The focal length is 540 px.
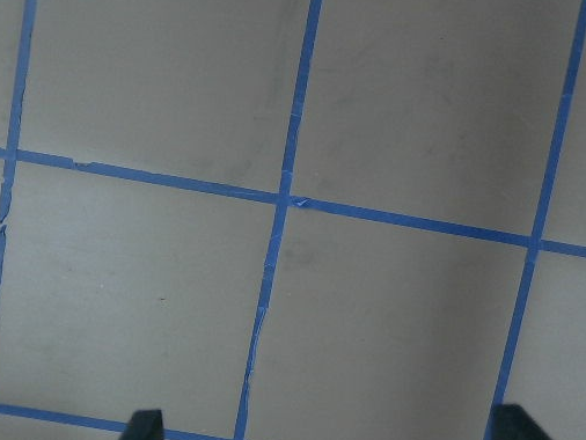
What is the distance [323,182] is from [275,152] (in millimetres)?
52

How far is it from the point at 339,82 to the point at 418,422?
32.5 cm

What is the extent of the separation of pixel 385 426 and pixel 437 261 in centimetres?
16.5

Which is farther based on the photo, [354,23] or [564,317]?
[564,317]

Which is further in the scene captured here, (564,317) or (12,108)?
(564,317)

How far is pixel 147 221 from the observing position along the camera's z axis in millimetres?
482

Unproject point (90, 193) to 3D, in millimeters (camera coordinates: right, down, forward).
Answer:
(-180, -23, 477)

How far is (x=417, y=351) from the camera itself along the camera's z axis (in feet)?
1.656

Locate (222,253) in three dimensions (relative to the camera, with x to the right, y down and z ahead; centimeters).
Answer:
(-6.4, 3.0, 48.8)

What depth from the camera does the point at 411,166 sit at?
0.490 m

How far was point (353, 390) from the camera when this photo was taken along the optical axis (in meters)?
0.505

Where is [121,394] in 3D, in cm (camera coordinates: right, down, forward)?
(-15.9, 16.2, 49.3)

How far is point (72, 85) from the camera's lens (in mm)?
468

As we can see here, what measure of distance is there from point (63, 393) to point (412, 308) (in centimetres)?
33.3

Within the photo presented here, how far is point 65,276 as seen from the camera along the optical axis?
1.579 feet

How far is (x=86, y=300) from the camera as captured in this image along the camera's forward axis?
48.4cm

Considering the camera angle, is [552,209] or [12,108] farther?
[552,209]

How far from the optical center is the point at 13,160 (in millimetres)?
471

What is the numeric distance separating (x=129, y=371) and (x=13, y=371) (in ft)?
0.344

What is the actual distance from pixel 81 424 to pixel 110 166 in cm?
24.1

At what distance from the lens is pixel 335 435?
507mm
